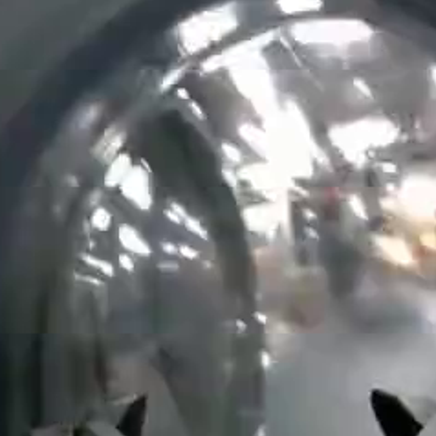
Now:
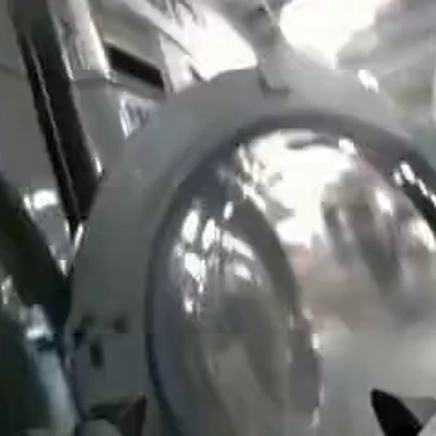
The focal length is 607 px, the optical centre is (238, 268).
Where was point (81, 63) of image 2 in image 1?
out of view
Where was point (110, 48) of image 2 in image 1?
out of view
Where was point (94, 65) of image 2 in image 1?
out of view
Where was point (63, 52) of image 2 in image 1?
out of view
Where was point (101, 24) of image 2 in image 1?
out of view
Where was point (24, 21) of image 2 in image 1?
out of view
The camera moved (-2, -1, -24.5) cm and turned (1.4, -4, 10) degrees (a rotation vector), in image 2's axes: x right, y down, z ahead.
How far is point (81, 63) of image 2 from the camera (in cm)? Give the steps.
Same point in image 1: out of view, so can't triangulate
Depth by eye ≈ 70.6 cm
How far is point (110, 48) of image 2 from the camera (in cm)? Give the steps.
Same point in image 1: out of view, so can't triangulate
Depth by eye ≈ 76.2 cm
